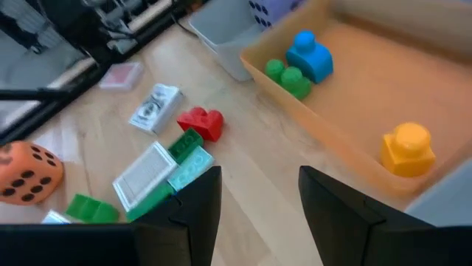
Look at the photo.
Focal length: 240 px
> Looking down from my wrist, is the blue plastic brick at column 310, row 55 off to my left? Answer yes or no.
no
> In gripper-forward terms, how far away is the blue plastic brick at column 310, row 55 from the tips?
~9.0 inches
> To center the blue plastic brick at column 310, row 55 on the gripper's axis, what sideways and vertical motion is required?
right 3.3 inches / up 1.7 inches
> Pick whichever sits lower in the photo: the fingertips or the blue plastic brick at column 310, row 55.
the fingertips
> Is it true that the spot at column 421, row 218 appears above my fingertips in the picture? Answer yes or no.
no
